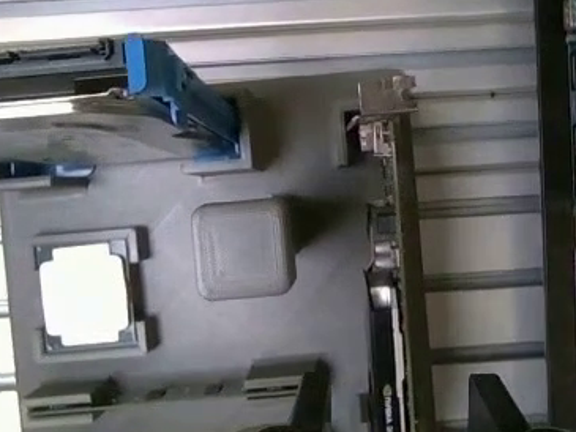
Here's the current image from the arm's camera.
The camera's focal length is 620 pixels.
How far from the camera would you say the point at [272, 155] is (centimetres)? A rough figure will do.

33 centimetres

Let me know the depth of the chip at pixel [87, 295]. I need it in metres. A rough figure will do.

0.32 metres

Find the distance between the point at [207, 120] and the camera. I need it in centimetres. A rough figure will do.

24 centimetres

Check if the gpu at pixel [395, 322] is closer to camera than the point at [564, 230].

yes

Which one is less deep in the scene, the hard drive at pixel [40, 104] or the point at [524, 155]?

the hard drive at pixel [40, 104]

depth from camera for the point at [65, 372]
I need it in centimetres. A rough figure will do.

34 centimetres

